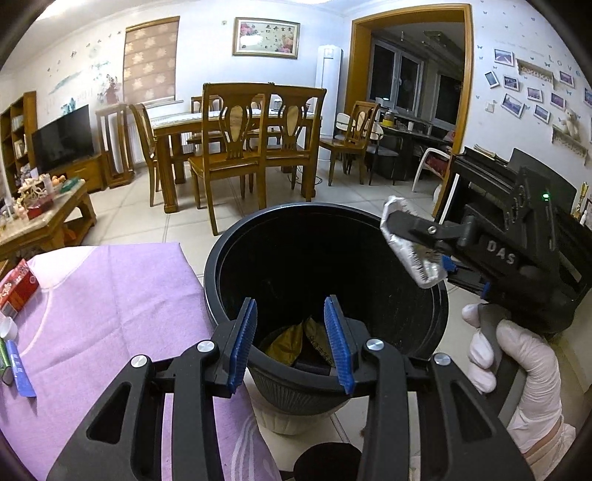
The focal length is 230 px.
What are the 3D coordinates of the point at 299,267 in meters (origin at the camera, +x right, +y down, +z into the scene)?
(0.014, 0.032, 0.378)

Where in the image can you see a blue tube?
(19, 368)

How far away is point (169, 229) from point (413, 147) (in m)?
3.228

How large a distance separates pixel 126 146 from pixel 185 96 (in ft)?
3.571

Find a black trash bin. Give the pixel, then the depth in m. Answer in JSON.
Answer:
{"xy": [237, 259], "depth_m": 0.273}

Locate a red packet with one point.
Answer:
[17,287]

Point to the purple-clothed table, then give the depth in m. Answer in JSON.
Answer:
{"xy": [111, 296], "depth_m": 0.185}

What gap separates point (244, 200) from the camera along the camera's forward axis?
2.022m

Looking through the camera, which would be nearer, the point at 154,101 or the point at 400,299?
the point at 400,299

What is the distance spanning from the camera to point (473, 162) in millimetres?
1161

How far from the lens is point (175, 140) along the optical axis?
202.6cm

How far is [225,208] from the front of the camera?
1.887m

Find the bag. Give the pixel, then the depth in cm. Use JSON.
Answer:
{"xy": [403, 246], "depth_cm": 15.2}

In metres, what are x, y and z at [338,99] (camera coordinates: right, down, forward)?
(0.744, -2.335, 2.985)

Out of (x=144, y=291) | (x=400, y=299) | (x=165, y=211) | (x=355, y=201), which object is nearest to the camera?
(x=144, y=291)

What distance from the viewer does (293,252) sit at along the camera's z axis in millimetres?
360

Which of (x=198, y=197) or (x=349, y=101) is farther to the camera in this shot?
(x=349, y=101)

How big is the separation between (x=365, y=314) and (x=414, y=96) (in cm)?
523.2

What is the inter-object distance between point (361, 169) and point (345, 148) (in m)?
0.381

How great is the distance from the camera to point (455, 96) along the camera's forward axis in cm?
330.6

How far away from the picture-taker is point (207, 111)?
1057 millimetres

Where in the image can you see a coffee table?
(41,218)

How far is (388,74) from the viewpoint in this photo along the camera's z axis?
3.146 m
